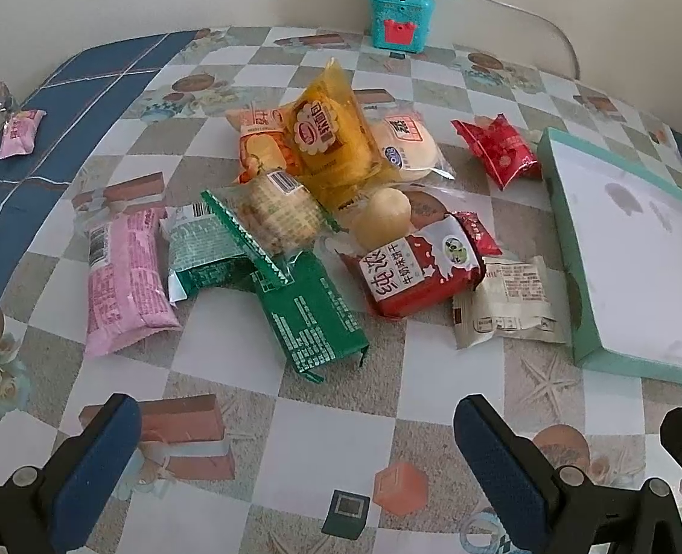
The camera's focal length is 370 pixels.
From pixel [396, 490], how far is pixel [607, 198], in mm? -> Roughly 339 millimetres in a straight line.
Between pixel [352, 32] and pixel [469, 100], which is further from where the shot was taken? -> I'd go with pixel [352, 32].
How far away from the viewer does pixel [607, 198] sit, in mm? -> Somewhere near 304 millimetres.
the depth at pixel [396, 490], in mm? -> The depth is 171 millimetres.
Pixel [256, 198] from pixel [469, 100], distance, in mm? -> Roughly 301 millimetres.
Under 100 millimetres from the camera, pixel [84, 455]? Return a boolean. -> true
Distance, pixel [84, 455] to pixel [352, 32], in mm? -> roughly 573 millimetres
